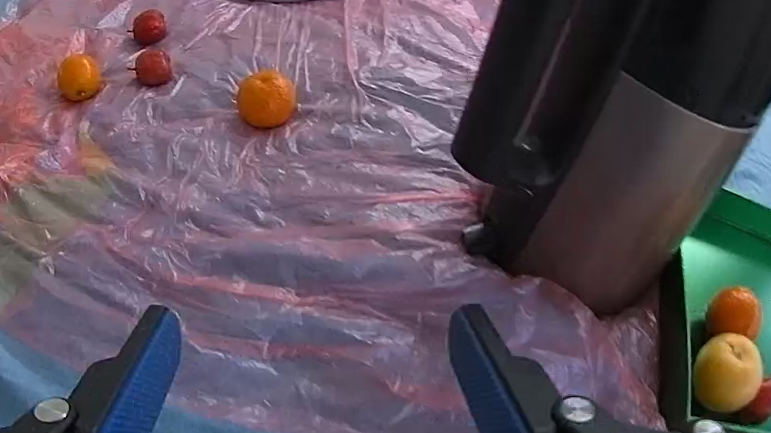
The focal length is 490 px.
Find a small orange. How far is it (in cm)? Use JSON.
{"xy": [264, 97], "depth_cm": 35.9}
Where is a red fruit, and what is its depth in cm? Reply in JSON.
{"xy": [150, 25], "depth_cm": 43.7}
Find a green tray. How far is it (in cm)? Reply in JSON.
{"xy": [726, 244], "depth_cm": 30.2}
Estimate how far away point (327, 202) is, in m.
0.316
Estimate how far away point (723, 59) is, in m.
0.146
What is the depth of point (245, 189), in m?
0.323
